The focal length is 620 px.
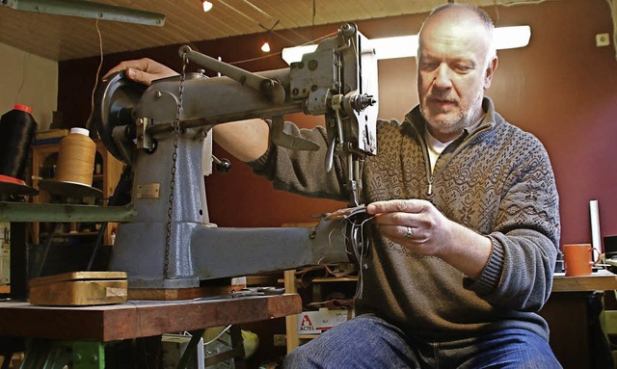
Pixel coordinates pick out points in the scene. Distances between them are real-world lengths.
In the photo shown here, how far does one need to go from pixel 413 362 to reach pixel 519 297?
0.33 meters

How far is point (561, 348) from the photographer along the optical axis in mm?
2459

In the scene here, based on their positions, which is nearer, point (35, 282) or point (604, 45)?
point (35, 282)

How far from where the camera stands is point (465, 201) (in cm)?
153

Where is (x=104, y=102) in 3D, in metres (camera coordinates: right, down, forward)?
(-0.47, -0.19, 1.45)

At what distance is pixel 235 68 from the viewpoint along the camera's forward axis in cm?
138

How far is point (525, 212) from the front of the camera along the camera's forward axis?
1.39m

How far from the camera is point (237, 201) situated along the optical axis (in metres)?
5.34

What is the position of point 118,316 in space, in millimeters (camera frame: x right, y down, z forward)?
(-300, 208, 984)

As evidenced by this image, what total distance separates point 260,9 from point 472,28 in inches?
135

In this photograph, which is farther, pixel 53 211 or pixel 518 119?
pixel 518 119

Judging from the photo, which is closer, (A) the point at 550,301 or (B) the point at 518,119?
(A) the point at 550,301

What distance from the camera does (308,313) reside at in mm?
4285

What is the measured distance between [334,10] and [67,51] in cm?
271

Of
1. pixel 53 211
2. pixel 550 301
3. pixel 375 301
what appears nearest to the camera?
pixel 53 211

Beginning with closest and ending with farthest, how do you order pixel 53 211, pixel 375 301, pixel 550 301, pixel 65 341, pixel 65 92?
pixel 65 341, pixel 53 211, pixel 375 301, pixel 550 301, pixel 65 92

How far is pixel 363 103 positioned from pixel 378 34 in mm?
3936

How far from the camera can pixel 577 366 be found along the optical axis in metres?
2.40

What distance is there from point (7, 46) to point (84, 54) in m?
0.67

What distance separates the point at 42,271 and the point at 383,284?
801 mm

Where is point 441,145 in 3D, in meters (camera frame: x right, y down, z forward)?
(0.36, -0.10, 1.69)

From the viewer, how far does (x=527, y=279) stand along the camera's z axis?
1.26 metres

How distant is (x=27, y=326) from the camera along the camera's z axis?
3.46 feet
